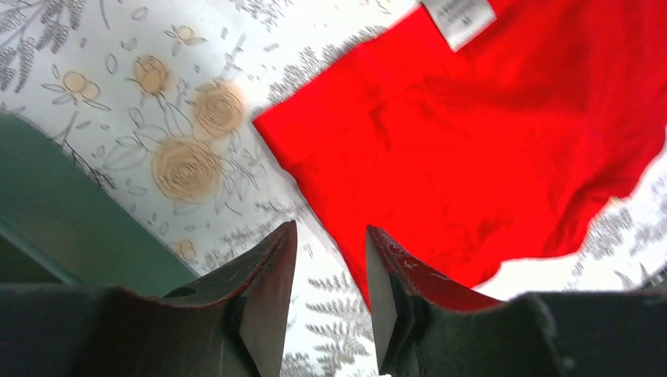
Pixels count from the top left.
Prompt: Is the camera more than 6.7 in away from the point at (x=601, y=239)?
A. No B. Yes
Response: B

Prompt: Please report the distance between the lens and the point at (x=131, y=225).
A. 3.7 in B. 1.7 in C. 7.9 in
Response: C

Prompt: Where along the depth axis is the point at (x=559, y=25), counting from the camera?
A. 8.5 in B. 15.9 in
Response: A

Prompt: Between the point at (x=68, y=180) and the point at (x=635, y=222), which is at greater depth?
A. the point at (x=635, y=222) B. the point at (x=68, y=180)
Response: A

Prompt: Range to the point at (x=463, y=22)?
A. 8.1 in B. 5.0 in
Response: A

Prompt: Does the point at (x=92, y=102) sit beyond the 4.7 in mark from the camera?
A. No B. Yes
Response: B

Prompt: Taking depth into account, what's the distance between the point at (x=68, y=180) and the point at (x=92, y=102)?
A. 1.7 in B. 0.8 in
Response: A

